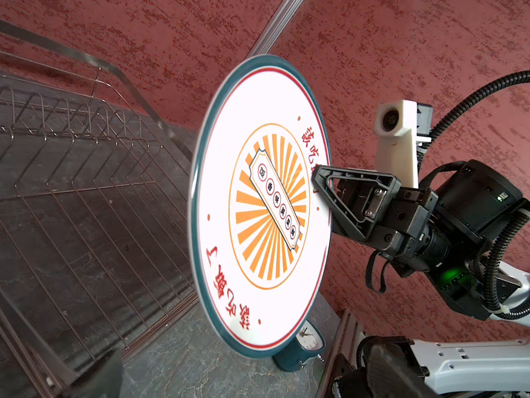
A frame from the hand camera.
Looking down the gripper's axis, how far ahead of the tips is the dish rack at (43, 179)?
Around 26.7 cm.
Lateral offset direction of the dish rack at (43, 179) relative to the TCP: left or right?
Left.
